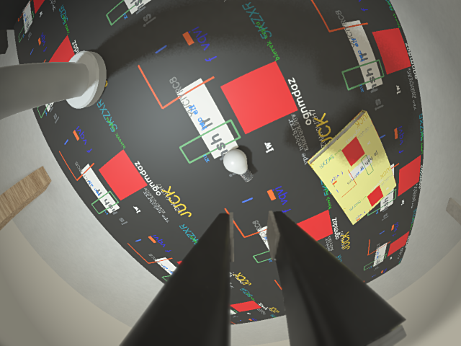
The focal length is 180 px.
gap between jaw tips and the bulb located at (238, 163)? 12.4 cm.
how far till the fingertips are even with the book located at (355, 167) 13.4 cm.
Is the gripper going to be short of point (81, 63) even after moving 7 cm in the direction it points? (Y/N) Y.
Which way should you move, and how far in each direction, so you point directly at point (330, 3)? Right: 12.5 cm, up: 21.5 cm.
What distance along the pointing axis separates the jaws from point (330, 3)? 14.6 cm.
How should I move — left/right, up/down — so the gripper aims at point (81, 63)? Left: 22.0 cm, up: 13.8 cm.
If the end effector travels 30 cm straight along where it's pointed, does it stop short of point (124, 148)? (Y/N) N.
